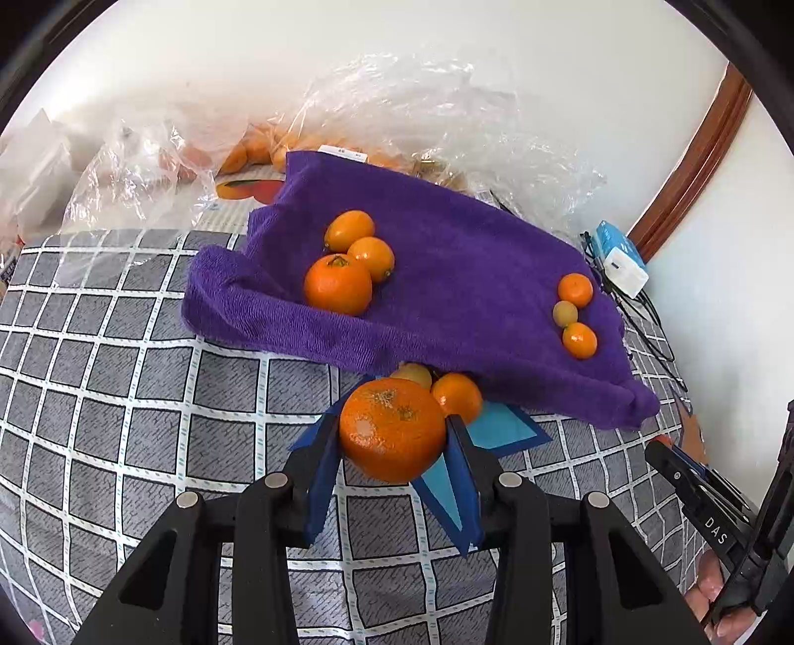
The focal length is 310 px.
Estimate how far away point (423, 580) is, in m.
0.121
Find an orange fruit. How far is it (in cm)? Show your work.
Pixel: (458, 395)
Edges: (442, 376), (475, 419)
Span in pixels = sqrt((475 - 442)**2 + (419 - 376)**2) = 54 px
Physical span ~ 3.1 cm
Distance = focal length * physical span / span in pixels = 310 * 3.1 / 54 = 17.8 cm
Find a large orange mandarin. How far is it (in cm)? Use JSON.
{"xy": [392, 429], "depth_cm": 9.8}
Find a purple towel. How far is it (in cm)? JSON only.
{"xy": [447, 278], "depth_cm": 24.8}
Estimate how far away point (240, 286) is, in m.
0.145
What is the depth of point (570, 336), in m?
0.240
